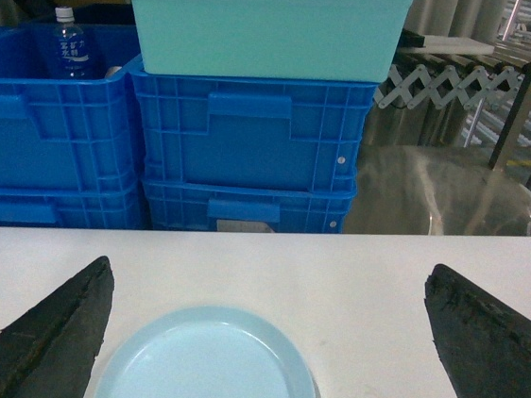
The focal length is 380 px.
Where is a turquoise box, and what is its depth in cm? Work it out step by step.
Location: (265, 27)
Opposite edges: (136, 24), (400, 34)
Apparent size = √((400 - 136)² + (34 - 24)²) = 264 px
Actual size ≈ 30.4 cm
Distance = focal length × actual size / apparent size = 380 × 30.4 / 264 = 43.8 cm
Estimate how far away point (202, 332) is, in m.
0.39
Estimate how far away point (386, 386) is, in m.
0.34
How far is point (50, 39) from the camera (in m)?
0.80
